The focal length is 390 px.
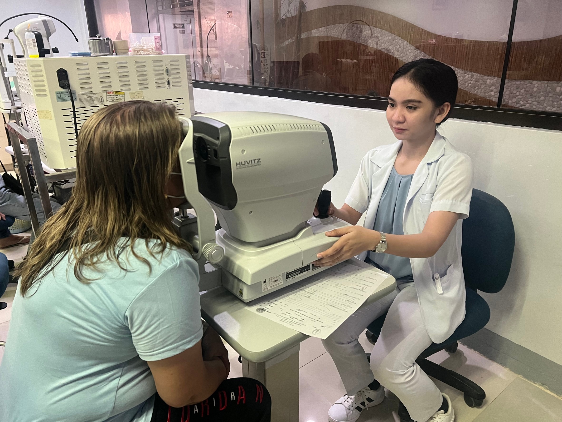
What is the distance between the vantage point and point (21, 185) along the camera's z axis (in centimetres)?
242

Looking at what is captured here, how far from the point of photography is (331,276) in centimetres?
107

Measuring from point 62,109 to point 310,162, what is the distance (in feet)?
3.83

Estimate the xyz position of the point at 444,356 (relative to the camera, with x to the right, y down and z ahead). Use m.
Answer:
(0.74, 0.66, 1.76)

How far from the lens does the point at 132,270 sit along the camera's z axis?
0.72 meters

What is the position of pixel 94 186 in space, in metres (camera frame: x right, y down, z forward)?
(-0.37, -0.05, 0.77)

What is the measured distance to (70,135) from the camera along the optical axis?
1.63 meters

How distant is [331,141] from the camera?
100cm

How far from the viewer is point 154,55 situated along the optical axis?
1.82 m

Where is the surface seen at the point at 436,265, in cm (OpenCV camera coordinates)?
(51, 18, 127)

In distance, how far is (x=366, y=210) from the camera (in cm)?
149

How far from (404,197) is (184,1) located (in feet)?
10.1

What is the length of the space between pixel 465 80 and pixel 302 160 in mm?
1184

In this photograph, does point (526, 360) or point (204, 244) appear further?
point (526, 360)

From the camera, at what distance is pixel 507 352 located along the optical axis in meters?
1.66

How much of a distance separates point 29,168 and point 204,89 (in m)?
1.40

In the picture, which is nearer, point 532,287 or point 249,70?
point 532,287

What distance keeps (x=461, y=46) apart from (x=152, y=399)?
1.82 meters

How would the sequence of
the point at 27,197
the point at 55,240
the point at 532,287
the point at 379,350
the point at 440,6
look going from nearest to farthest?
1. the point at 55,240
2. the point at 379,350
3. the point at 532,287
4. the point at 440,6
5. the point at 27,197

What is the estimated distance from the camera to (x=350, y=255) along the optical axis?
1.05 m

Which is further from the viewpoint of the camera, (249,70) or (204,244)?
(249,70)

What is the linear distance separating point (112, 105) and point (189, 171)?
0.21 m

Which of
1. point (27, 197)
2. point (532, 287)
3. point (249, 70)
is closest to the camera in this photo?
point (532, 287)
